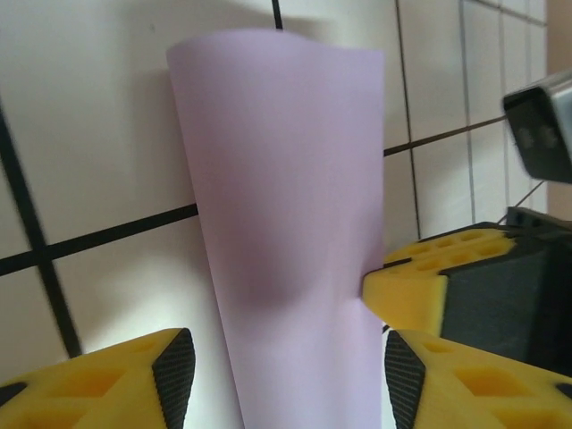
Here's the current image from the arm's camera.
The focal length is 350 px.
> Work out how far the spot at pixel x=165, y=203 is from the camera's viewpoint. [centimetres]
11.2
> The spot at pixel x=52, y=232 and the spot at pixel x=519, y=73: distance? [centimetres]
46.0
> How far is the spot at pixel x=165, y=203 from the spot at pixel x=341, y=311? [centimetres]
9.0
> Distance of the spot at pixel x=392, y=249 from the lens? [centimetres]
21.0
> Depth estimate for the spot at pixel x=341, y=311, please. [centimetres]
15.7
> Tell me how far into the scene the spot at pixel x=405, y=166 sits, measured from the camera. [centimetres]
21.6
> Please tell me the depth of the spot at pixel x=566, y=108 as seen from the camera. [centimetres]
13.0
